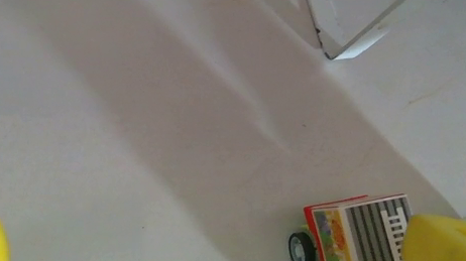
Work out how much the end effector should move sideways and vertically to point at the grey-topped truck at (356, 256). In centimeters, please.
right 4.6 / down 2.4

